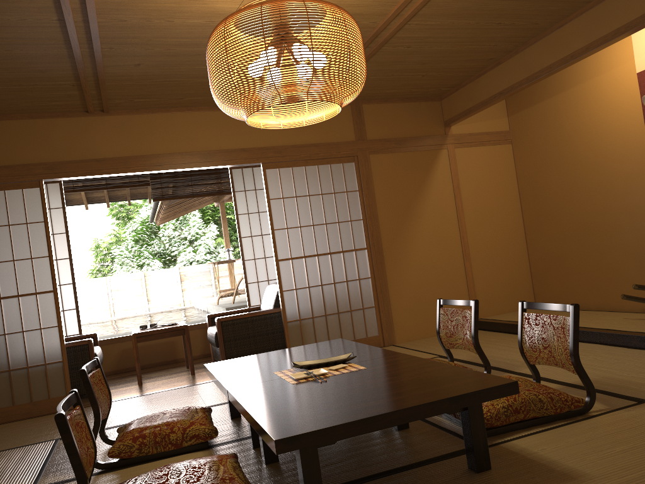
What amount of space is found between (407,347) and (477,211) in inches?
68.6

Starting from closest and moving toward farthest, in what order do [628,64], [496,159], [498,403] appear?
1. [498,403]
2. [628,64]
3. [496,159]

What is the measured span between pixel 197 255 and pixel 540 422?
14537 millimetres

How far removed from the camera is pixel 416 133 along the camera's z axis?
19.2ft

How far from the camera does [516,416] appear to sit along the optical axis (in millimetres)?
2648

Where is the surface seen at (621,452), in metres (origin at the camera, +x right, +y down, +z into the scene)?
(1.21, 0.80, 2.25)

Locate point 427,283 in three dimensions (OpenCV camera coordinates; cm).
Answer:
(109, 31, 580)

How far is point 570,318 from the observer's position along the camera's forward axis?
2.79 meters

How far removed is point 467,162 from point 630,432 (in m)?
4.01

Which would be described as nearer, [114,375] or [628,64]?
[628,64]

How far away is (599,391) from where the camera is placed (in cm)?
310

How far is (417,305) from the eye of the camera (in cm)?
574

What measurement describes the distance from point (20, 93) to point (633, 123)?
4954mm

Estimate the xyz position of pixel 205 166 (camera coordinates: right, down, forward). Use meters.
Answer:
(-1.07, -0.79, 5.13)

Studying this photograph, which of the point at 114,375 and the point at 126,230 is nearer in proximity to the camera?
the point at 114,375

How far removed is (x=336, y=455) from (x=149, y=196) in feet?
20.3

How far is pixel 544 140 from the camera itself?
5759mm

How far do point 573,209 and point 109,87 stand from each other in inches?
172

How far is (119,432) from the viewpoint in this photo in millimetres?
3292

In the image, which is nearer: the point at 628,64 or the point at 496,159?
the point at 628,64

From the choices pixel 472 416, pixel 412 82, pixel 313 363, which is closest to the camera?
pixel 472 416

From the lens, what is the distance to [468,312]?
146 inches

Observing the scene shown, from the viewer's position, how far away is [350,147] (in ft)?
18.3
